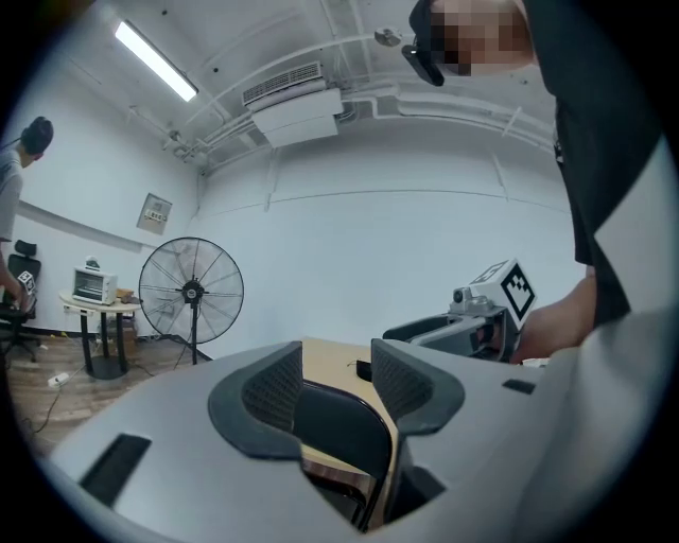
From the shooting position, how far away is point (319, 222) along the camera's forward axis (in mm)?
1585

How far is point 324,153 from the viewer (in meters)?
1.750

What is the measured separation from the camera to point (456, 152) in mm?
1321

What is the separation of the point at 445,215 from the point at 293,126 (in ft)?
6.109

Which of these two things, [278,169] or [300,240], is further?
[278,169]

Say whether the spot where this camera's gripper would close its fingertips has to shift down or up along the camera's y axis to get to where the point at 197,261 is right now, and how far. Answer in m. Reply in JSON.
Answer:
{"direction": "up", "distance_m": 0.094}

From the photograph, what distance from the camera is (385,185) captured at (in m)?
1.473

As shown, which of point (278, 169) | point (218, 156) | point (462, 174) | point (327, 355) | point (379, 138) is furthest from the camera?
point (218, 156)

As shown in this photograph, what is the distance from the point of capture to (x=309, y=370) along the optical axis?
759 millimetres

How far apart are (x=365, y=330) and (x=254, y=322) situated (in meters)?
1.193

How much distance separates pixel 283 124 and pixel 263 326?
224.6cm

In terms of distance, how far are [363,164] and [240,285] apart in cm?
171.2

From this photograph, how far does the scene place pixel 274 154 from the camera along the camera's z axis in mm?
1889

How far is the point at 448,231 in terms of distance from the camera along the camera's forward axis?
124.8 cm

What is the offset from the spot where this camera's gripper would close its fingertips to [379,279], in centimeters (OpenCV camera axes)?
(34.8, 5.4, 123.4)

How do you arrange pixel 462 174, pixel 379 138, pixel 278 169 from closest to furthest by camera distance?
pixel 462 174 < pixel 379 138 < pixel 278 169

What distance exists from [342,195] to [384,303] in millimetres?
1141

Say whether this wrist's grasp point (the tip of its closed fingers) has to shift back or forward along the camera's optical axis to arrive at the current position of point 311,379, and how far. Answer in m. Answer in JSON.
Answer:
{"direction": "forward", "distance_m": 0.565}

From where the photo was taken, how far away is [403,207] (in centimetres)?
138.9

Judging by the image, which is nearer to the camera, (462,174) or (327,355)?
(327,355)

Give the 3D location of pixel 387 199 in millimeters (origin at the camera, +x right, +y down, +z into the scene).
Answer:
(483, -648, 1441)

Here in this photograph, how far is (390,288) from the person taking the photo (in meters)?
1.306

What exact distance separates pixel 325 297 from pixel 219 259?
94.0 centimetres

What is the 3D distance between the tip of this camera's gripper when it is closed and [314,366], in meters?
0.882

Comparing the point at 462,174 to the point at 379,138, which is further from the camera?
the point at 379,138

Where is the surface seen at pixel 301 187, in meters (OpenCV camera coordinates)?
(-0.417, -0.932, 1.733)

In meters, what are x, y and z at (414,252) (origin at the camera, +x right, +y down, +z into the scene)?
(0.660, -0.121, 1.301)
